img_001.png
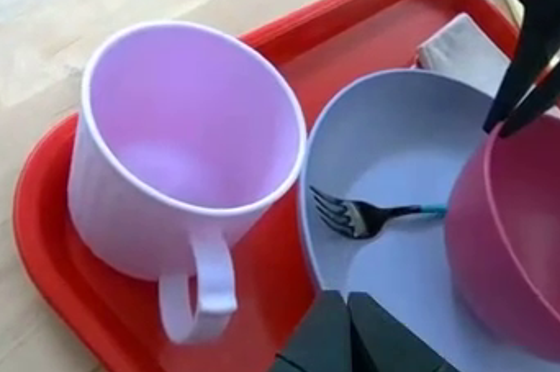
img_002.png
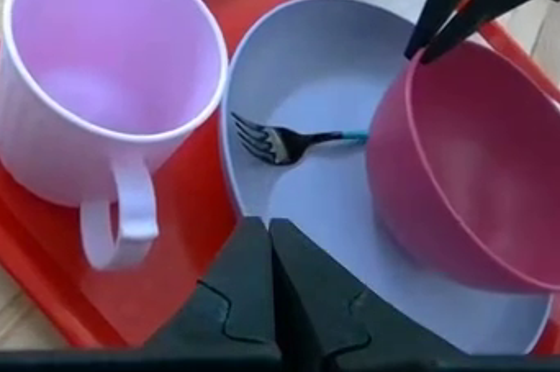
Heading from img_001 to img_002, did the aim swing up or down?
Down
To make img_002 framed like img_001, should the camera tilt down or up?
Up
